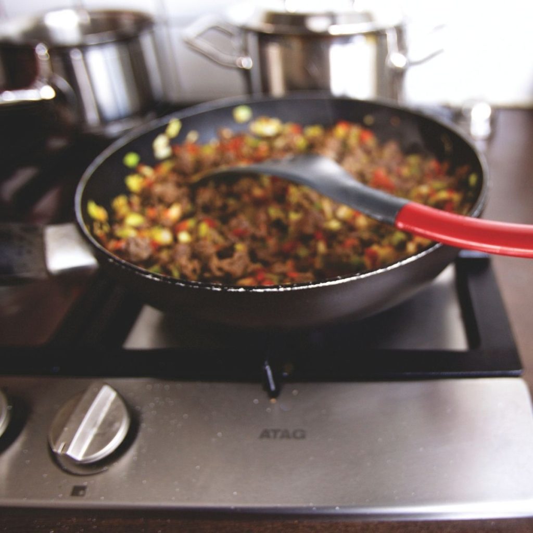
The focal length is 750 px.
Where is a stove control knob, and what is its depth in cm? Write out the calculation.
Location: (89, 429)
Edges: (65, 469), (114, 389)
Apparent size = sqrt((114 - 65)^2 + (469 - 389)^2) = 94 px
Physical size ≈ 5.0 cm
Depth = focal length * physical size / apparent size = 750 * 5.0 / 94 = 39.9 cm
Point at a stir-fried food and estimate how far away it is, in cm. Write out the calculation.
Location: (268, 205)
Edges: (92, 221), (473, 189)
Apparent size = sqrt((473 - 92)^2 + (221 - 189)^2) = 382 px
Physical size ≈ 26.8 cm
Depth = focal length * physical size / apparent size = 750 * 26.8 / 382 = 52.6 cm
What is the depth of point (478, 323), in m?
0.448
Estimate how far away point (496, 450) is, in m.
0.394
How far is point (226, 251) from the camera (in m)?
0.481
